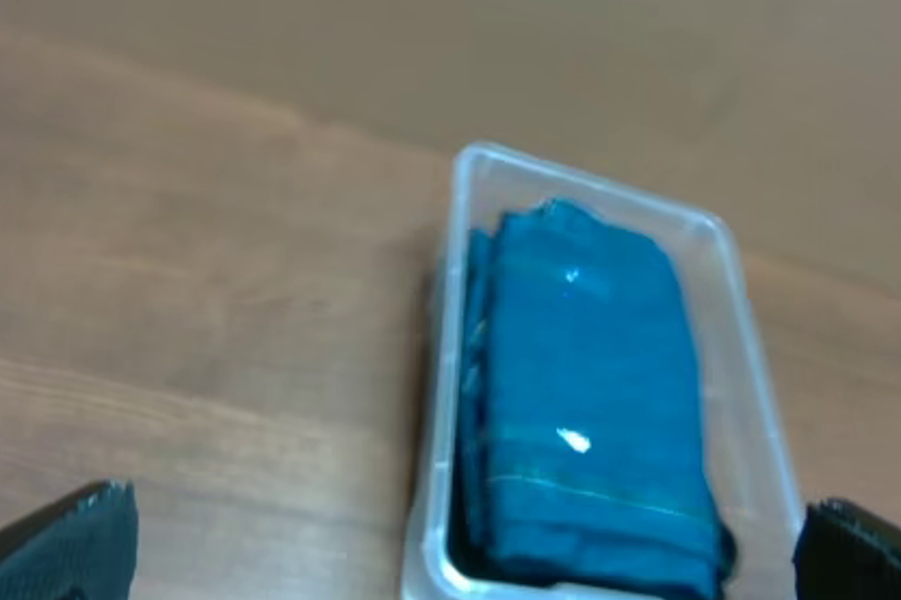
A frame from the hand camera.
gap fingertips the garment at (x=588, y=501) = 39.6 centimetres.
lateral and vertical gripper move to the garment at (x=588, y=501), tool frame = Right: 7.6 centimetres, then down: 26.7 centimetres.
